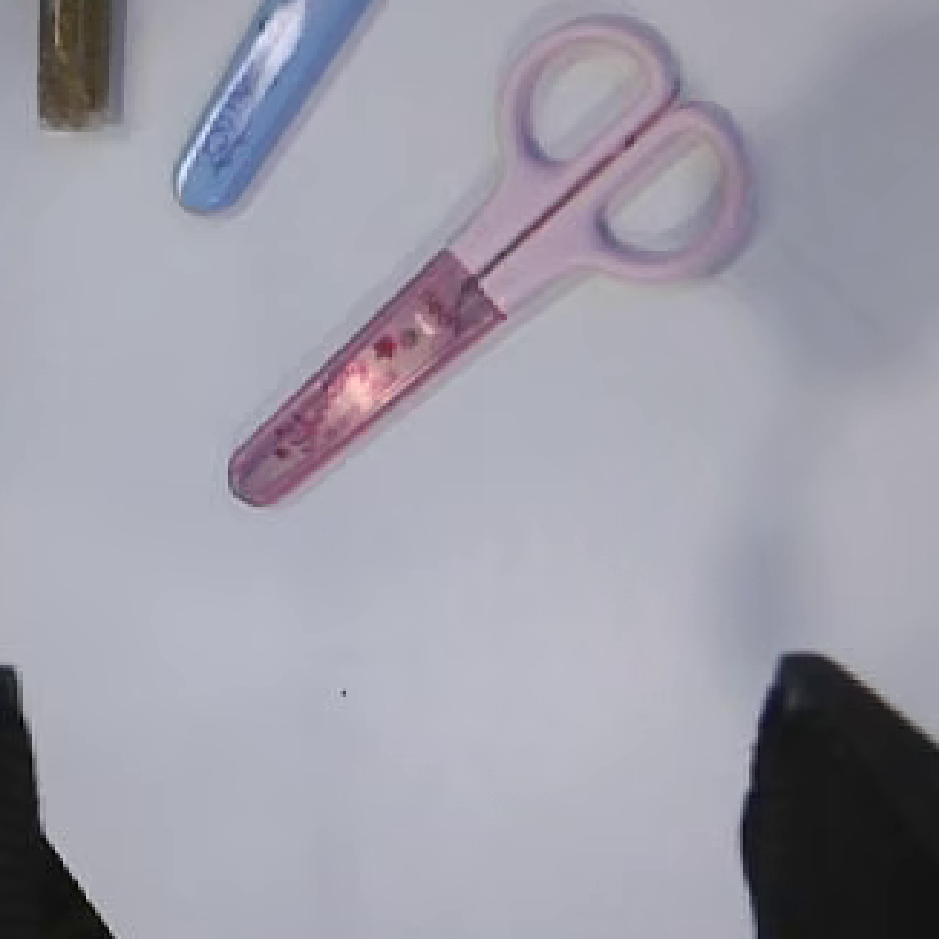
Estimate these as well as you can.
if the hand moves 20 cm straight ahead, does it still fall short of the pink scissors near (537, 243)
No
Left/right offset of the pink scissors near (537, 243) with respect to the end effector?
3.3 cm to the right or so.
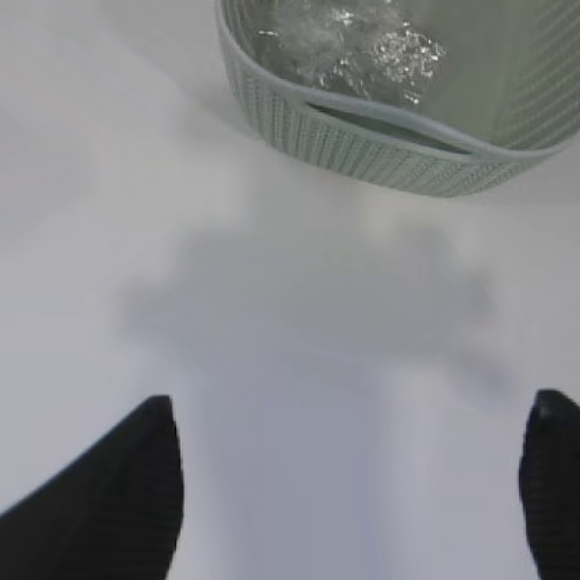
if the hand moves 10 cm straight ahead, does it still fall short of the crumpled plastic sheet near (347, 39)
Yes
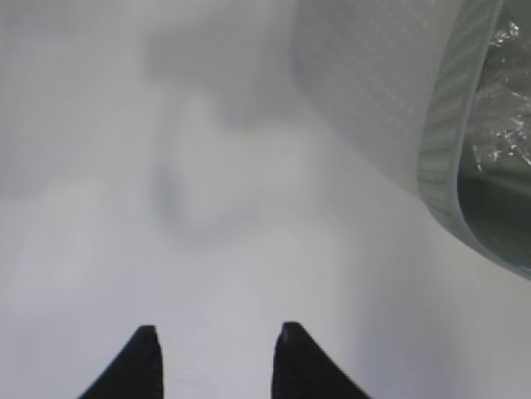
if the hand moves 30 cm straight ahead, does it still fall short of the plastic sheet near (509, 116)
No
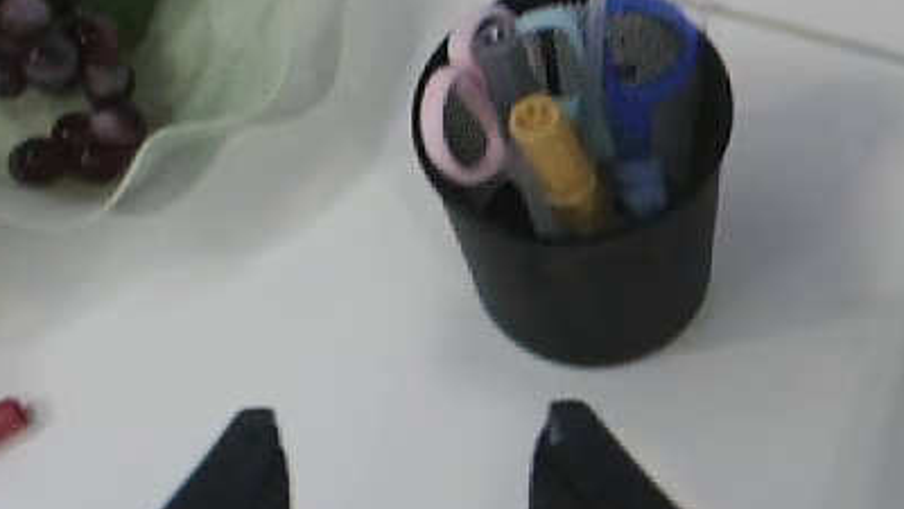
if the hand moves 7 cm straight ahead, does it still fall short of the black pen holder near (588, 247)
Yes
